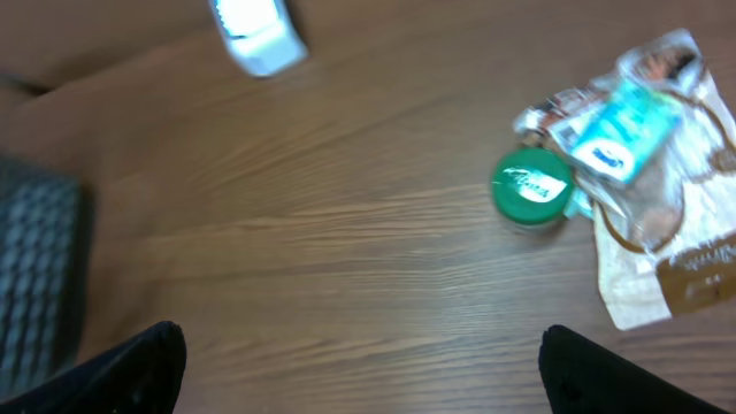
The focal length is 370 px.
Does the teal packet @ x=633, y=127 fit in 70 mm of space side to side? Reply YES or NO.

YES.

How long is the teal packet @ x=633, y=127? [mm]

76 mm.

